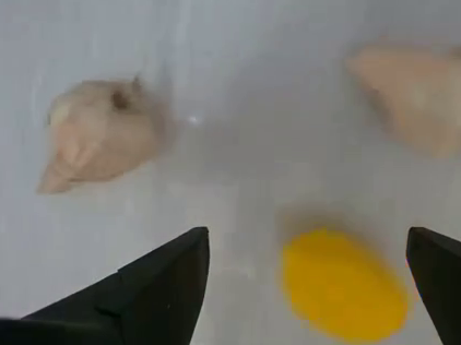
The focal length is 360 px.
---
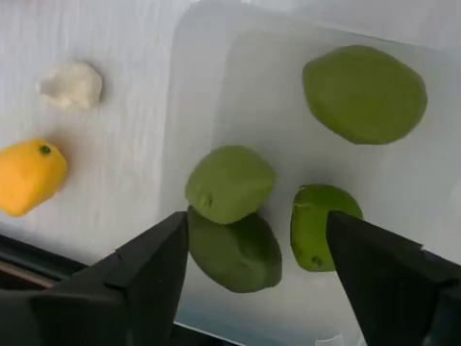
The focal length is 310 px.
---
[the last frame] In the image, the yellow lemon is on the left.
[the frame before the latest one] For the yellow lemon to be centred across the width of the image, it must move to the left.
